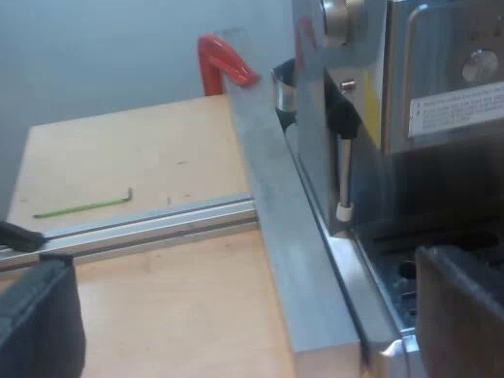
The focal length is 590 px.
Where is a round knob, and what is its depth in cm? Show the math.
Location: (333, 15)
Edges: (318, 16), (348, 15)
Size in pixels = √((348 - 318)² + (16 - 15)²) = 30 px
Actual size ≈ 1.8 cm
Distance = focal length × actual size / size in pixels = 590 × 1.8 / 30 = 35.4 cm
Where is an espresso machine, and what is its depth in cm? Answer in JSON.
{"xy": [411, 2], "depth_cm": 28.1}
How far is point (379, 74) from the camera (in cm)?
31.8
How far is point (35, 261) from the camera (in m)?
0.591
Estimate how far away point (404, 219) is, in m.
0.519
